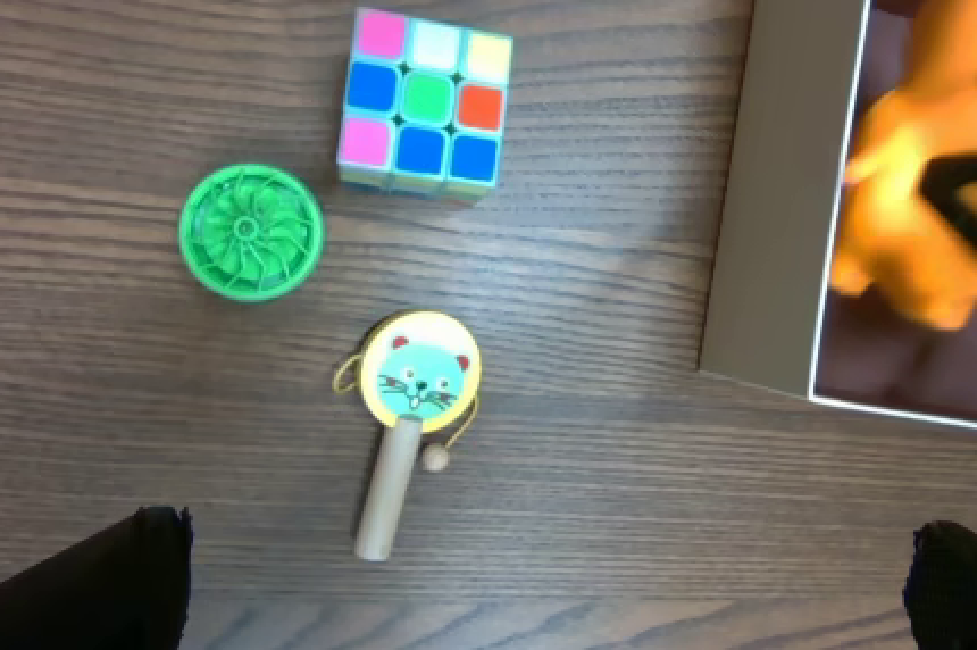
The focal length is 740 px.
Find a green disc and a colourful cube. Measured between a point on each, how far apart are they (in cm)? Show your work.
Green disc: at (248, 212), depth ≈ 27.5 cm
Colourful cube: at (426, 96), depth ≈ 25.7 cm
Difference across the image ≈ 7.9 cm
Depth difference = 27.5 − 25.7 = 1.8 cm
Total distance = √(difference across the image² + depth difference²) = √(7.9² + 1.8²) = 8.1 cm
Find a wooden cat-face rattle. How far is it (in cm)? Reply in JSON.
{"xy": [421, 369], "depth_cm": 29.6}
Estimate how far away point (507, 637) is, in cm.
31.9
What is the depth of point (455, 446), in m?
0.32
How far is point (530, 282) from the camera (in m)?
0.32
